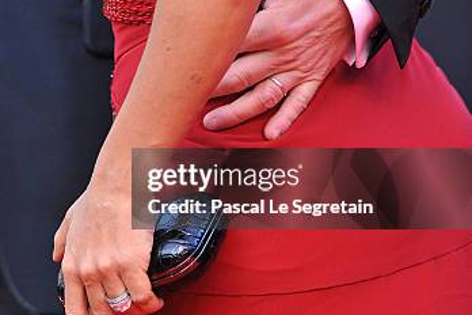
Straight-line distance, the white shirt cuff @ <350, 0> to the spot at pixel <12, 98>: sixty-four centimetres.
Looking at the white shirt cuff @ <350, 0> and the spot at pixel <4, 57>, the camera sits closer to the white shirt cuff @ <350, 0>.
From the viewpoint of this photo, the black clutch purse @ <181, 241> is one hundred fifty-three centimetres away.
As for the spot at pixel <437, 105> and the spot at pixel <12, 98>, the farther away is the spot at pixel <12, 98>.
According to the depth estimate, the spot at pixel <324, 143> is one hundred sixty centimetres from the camera.
